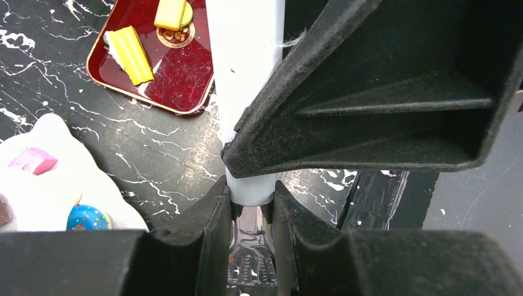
**Question:** With y measured upward from the image's bottom edge, is the y of the white cylinder at column 245, row 23 less than the y of the pink pastry?
**Answer:** No.

**Question:** After rotating this photo by 180 degrees, is the white cylinder at column 245, row 23 to the right or left of the pink pastry?
**Answer:** Left.

**Question:** Does the white cylinder at column 245, row 23 fail to be farther from the lens than the pink pastry?
**Answer:** Yes.

**Question:** Towing the white cylinder at column 245, row 23 and the pink pastry away from the lens together, is the white cylinder at column 245, row 23 the trailing one?
**Answer:** Yes.

**Question:** Between the pink pastry and the white cylinder at column 245, row 23, which has the larger pixel column number, counting from the image's left edge: the white cylinder at column 245, row 23 or the pink pastry?
**Answer:** The white cylinder.

